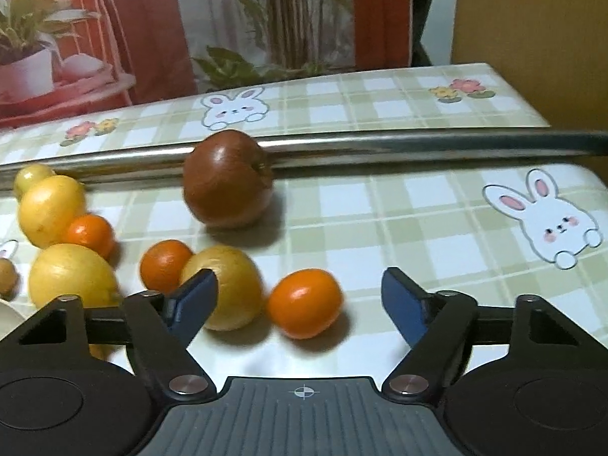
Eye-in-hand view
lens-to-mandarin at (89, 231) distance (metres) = 0.227
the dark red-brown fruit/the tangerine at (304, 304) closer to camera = tangerine
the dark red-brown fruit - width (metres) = 0.059
